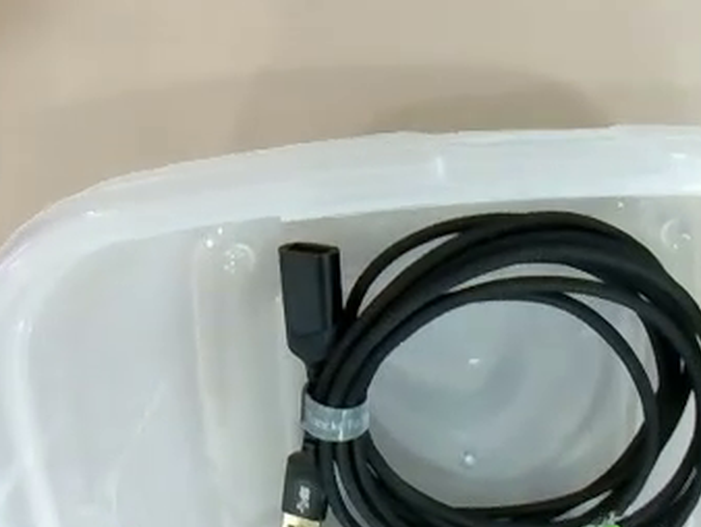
Guess how far pixel (11, 216) is from the lens. A rough figure will do.
23 centimetres

Estimate the true distance between pixel (11, 216) and pixel (411, 264). A rough figure will do.
13 centimetres

Along the viewing direction, how far away is pixel (465, 152)? A rough figure will do.
11 centimetres

depth from camera for pixel (71, 316)
A rough figure will do.
13 centimetres

